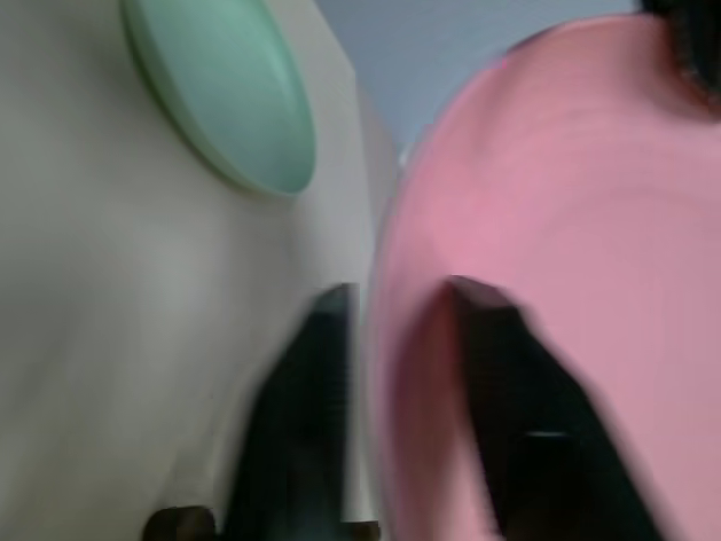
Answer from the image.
Please tell me the depth of the spot at 609,95 as seen from the camera. I need it in millimeters. Answer in a sentence.

Looking through the camera, the spot at 609,95 is about 131 millimetres away.

Please tell me the depth of the spot at 140,86 as seen from the camera. I need it in millimeters. Answer in a sentence.

Looking through the camera, the spot at 140,86 is about 244 millimetres away.

Please tell me the depth of the spot at 297,214 as seen from the camera. I need it in millimeters. Answer in a sentence.

Looking through the camera, the spot at 297,214 is about 380 millimetres away.

Please tell me the depth of the spot at 589,42 as seen from the camera. I need it in millimeters. Answer in a sentence.

Looking through the camera, the spot at 589,42 is about 119 millimetres away.

Please tell me the depth of the spot at 529,353 as seen from the camera. I need it in millimeters. Answer in a sentence.

Looking through the camera, the spot at 529,353 is about 73 millimetres away.

Please tell me the depth of the spot at 470,300 as seen from the camera. I need it in millimeters. Answer in a sentence.

Looking through the camera, the spot at 470,300 is about 83 millimetres away.

What's the distance to the spot at 549,122 from the camera position? I need it in millimeters. Answer in a sentence.

From the viewpoint of this photo, the spot at 549,122 is 127 millimetres away.

